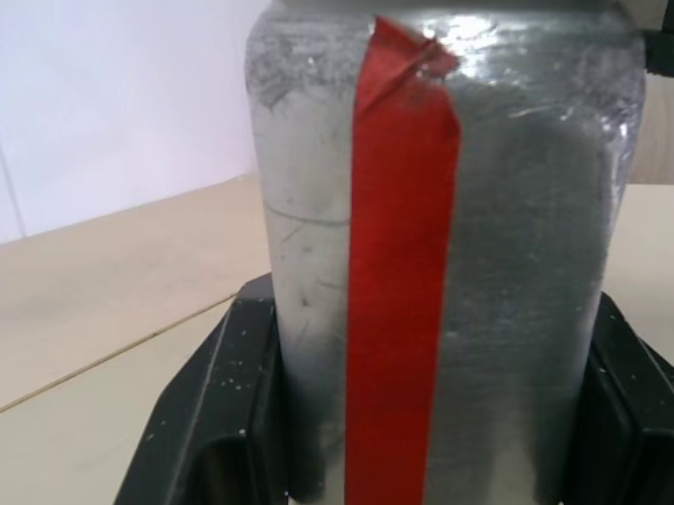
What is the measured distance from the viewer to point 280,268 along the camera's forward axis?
0.06 meters

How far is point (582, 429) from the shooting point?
6.5cm

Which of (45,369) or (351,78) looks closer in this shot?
(351,78)

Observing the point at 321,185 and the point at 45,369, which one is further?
the point at 45,369

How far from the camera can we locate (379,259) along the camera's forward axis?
0.184 ft

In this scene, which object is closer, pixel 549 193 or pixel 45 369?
pixel 549 193

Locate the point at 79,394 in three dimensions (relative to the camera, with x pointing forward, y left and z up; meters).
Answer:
(0.279, 0.133, -0.074)

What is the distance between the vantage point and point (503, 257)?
0.179 feet

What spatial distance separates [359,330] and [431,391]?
11 millimetres

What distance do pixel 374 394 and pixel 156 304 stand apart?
35.1 cm

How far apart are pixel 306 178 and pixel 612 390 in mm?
43

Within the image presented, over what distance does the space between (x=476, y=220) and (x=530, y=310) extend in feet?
0.04

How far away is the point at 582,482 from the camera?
0.07m

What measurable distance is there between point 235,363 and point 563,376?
0.04 meters

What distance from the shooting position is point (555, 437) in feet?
0.21

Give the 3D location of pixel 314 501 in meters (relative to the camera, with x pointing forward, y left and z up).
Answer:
(0.072, 0.003, -0.034)

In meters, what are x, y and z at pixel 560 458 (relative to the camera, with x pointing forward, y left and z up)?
(0.068, -0.029, -0.027)

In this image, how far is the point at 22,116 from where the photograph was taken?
616 millimetres

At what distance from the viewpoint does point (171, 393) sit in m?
0.06

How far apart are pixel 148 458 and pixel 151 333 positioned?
0.30m

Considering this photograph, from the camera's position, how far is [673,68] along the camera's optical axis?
89 millimetres
